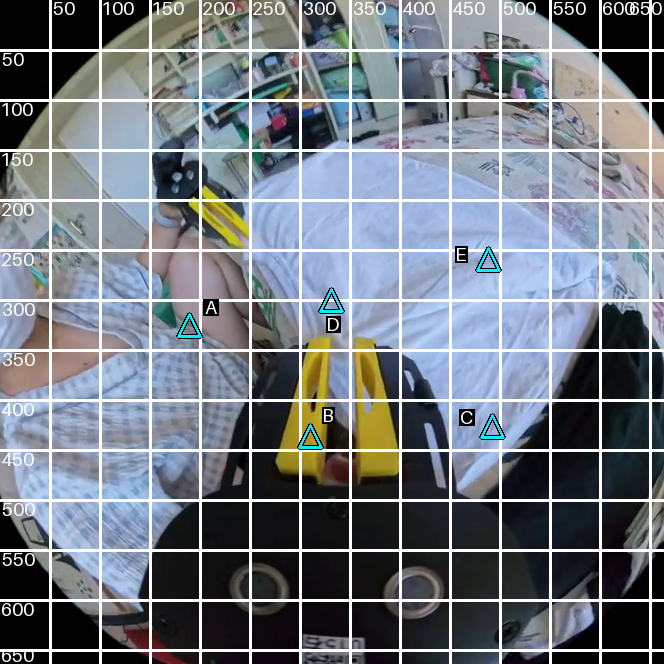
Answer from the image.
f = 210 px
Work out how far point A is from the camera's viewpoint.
44.4 centimetres

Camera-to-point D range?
23.3 centimetres

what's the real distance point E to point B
27.0 centimetres

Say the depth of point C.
14.0 centimetres

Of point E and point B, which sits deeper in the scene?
point E

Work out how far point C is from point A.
57.3 centimetres

